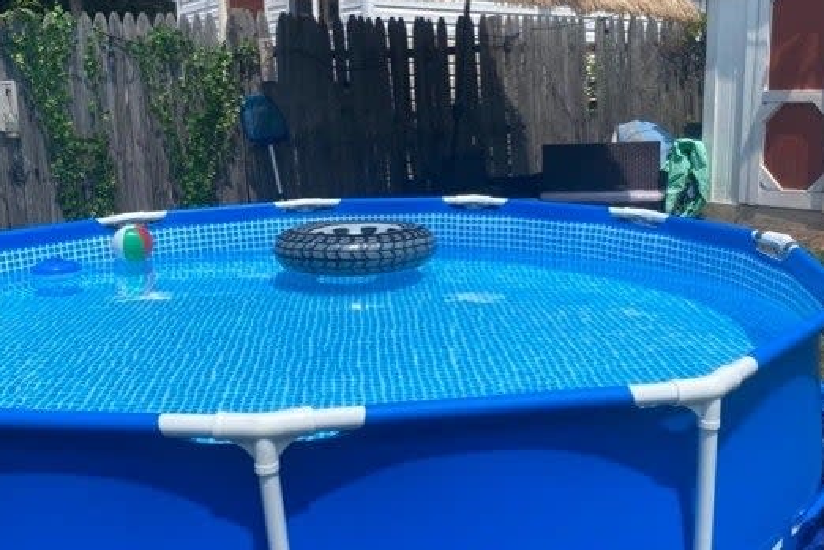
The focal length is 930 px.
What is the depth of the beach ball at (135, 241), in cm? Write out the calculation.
Edge pixels: (112, 244), (153, 244)
True size ≈ 27.2 cm
Size in pixels = 153 − 112 = 41 px
Depth = focal length × true size / size in pixels = 930 × 27.2 / 41 = 617.0 cm
